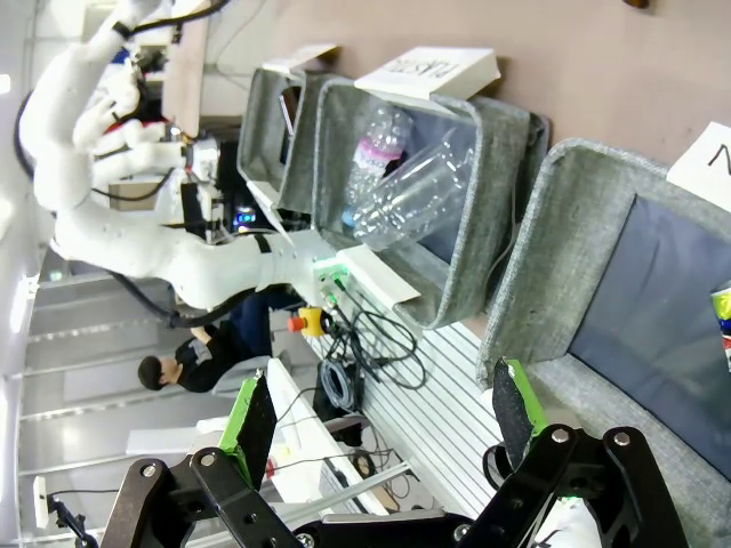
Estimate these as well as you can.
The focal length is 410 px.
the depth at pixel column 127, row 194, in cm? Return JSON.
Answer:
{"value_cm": 181.6}
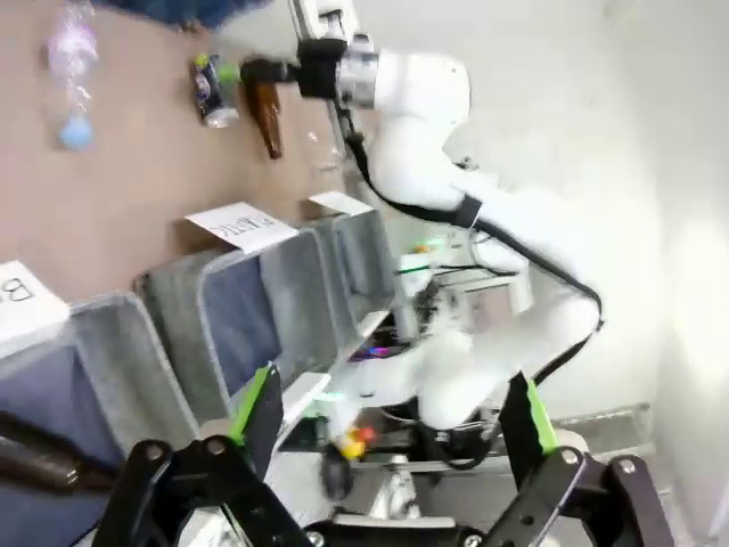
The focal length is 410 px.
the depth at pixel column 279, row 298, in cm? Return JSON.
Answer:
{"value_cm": 64.7}
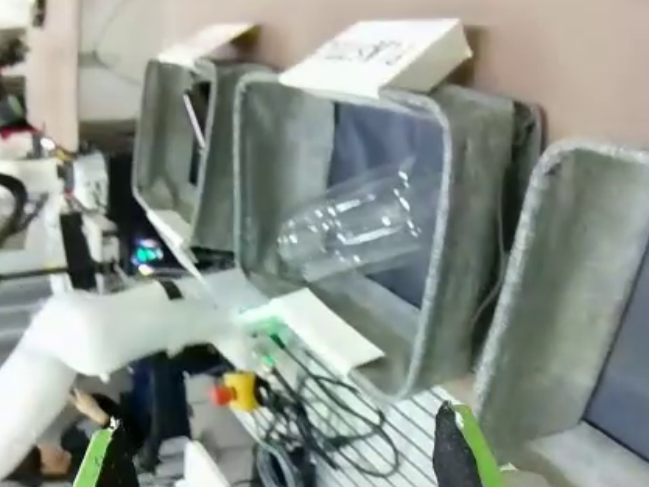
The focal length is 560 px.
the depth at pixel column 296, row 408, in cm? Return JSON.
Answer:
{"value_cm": 92.2}
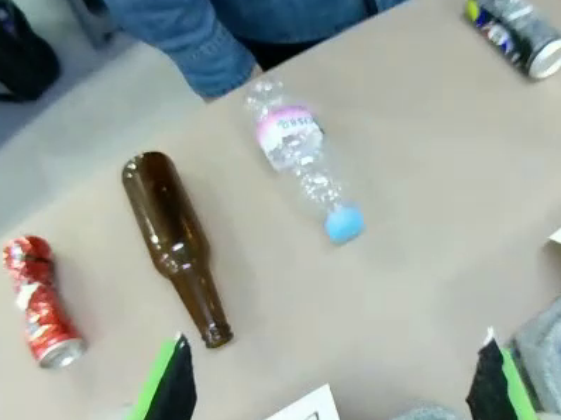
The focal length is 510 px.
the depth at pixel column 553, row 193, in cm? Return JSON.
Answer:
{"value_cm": 42.4}
